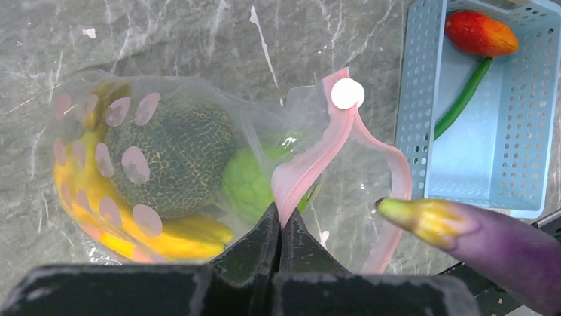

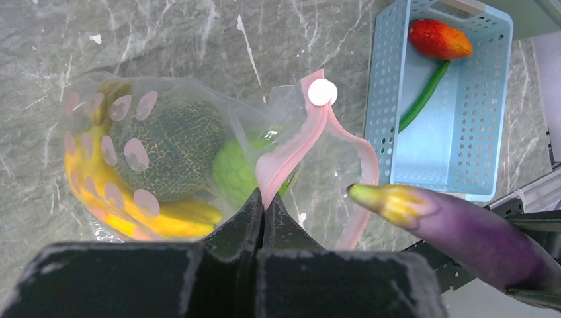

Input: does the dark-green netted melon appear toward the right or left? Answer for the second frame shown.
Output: left
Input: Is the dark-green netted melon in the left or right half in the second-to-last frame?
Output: left
